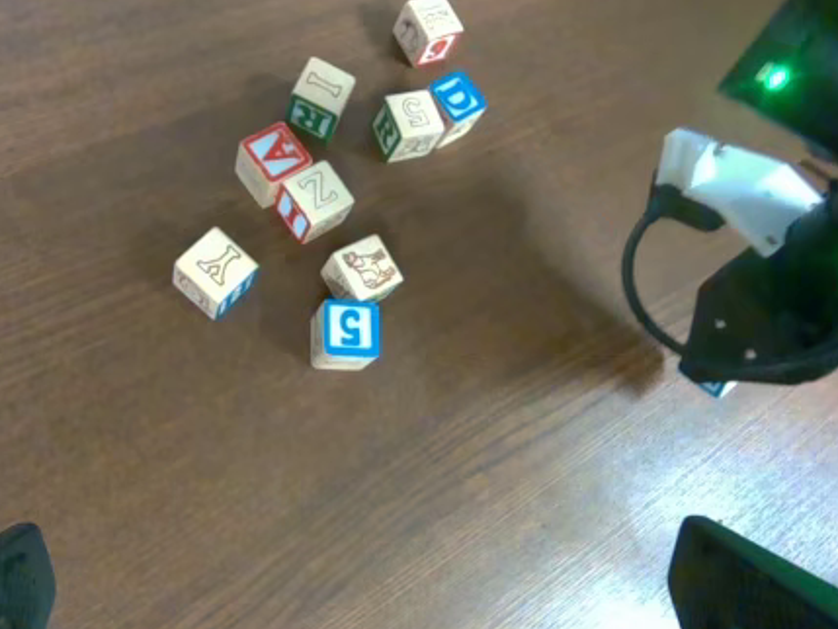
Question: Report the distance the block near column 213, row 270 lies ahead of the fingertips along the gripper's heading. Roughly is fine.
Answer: Looks like 23 cm.

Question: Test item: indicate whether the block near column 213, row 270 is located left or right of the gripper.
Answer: Pretty sure it's left.

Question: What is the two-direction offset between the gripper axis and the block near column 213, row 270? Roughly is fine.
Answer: Shift 8 cm left and 4 cm down.

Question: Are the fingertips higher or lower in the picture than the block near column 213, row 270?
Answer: The fingertips are lower in the picture.

